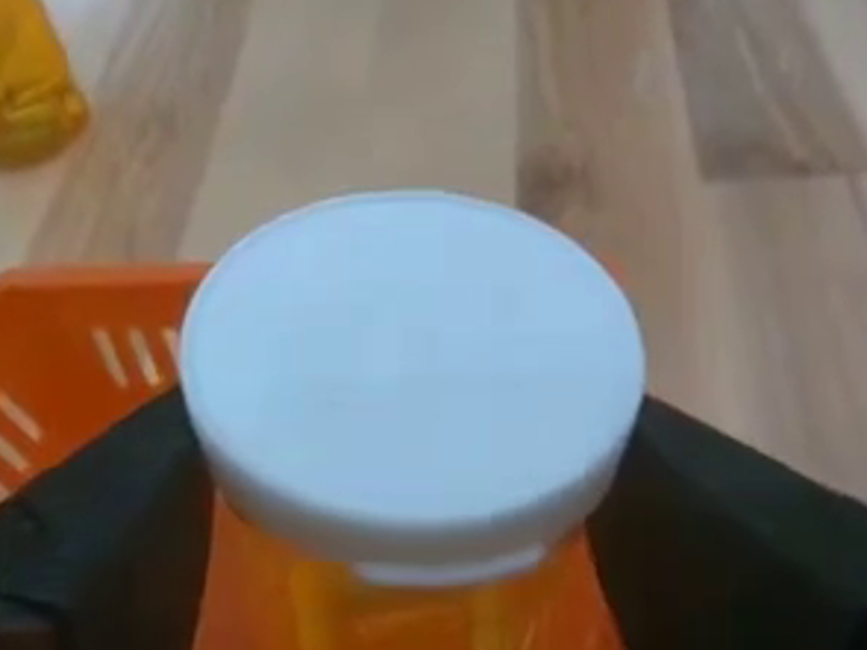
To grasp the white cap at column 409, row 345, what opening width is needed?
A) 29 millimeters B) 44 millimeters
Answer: B
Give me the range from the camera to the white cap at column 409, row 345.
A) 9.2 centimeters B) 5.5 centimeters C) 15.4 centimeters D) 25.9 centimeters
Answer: A
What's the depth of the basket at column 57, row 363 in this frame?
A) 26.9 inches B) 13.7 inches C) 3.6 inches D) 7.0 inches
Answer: D
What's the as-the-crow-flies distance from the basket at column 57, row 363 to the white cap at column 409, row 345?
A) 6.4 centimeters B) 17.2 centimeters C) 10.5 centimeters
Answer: C
